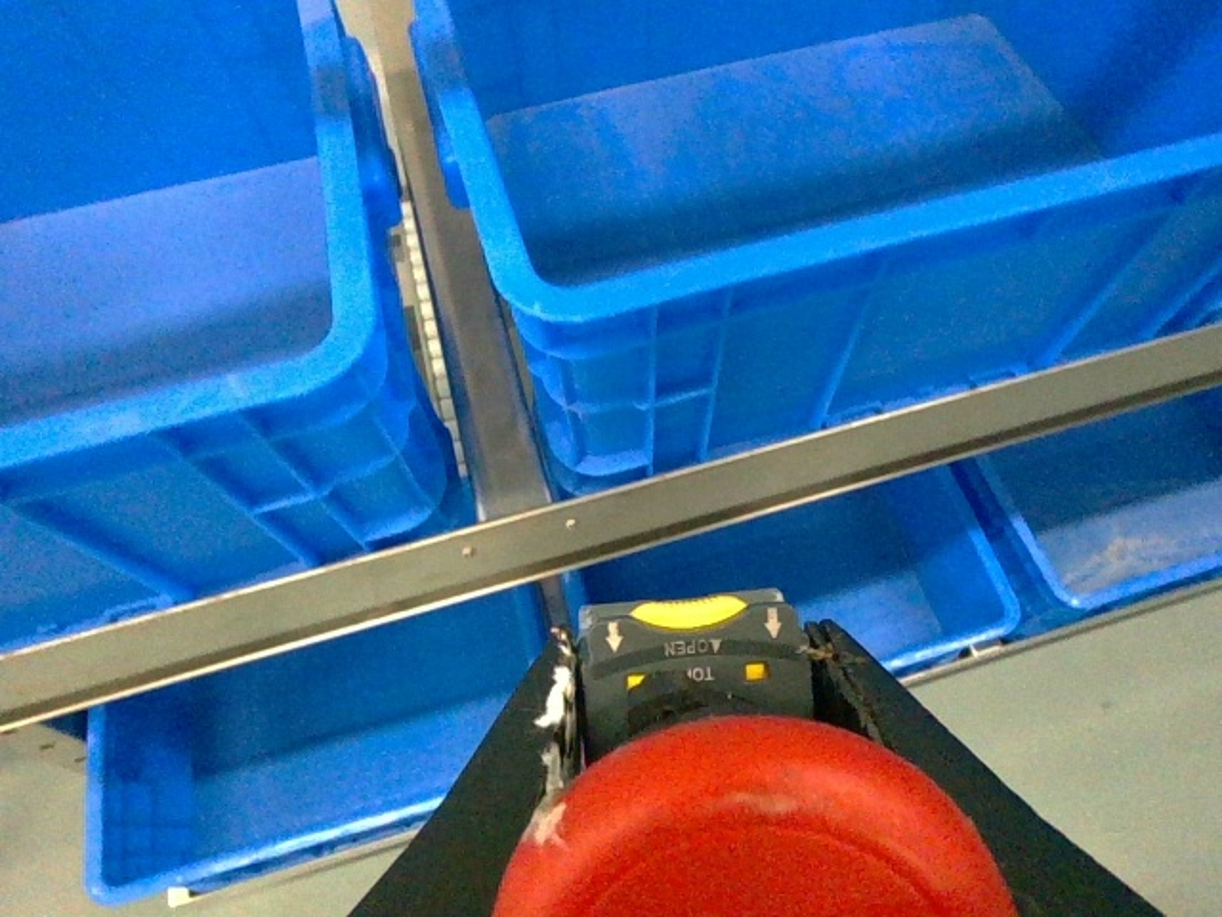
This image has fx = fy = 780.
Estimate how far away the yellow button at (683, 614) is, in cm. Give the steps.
Actual size ≈ 1.3 cm
Edges: (637, 619), (743, 609)
Apparent size = √((743 - 637)² + (619 - 609)²) = 106 px
Distance from the camera = focal length × actual size / apparent size = 780 × 1.3 / 106 = 9.6 cm
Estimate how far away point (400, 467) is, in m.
0.34
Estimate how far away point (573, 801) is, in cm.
6.5
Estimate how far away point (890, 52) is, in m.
0.56
